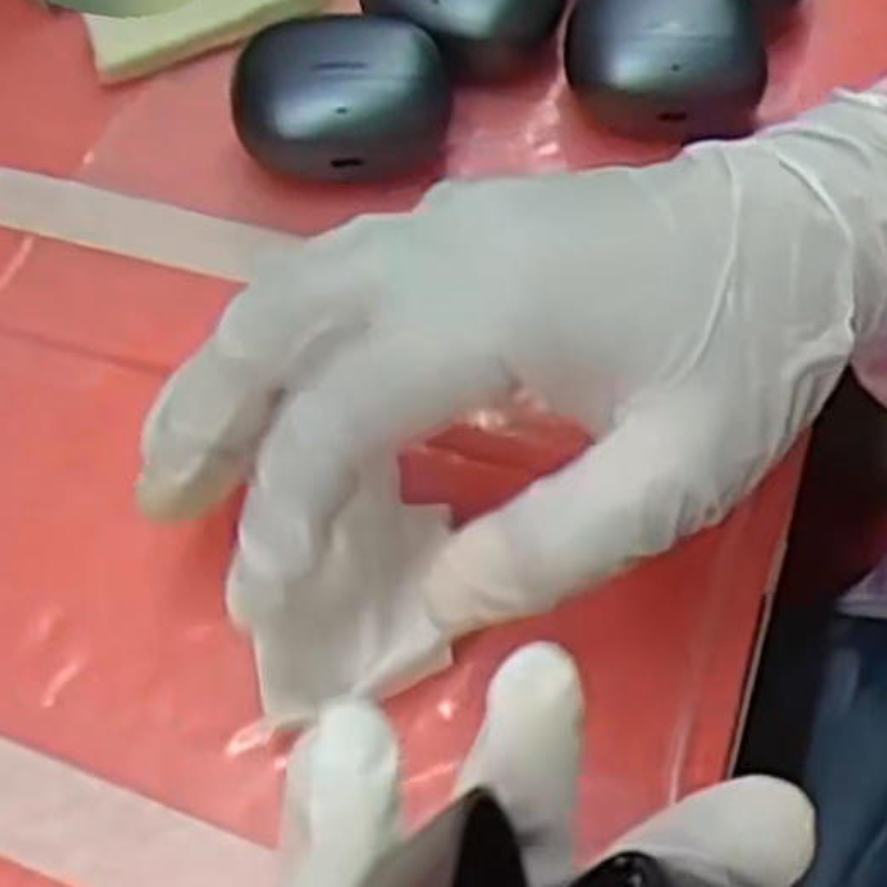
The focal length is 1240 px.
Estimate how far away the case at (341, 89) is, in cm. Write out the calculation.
Edge pixels: (230, 98), (451, 98)
Physical size: about 5.9 cm
Apparent size = 451 - 230 = 221 px
Distance = focal length * physical size / apparent size = 1240 * 5.9 / 221 = 33.1 cm
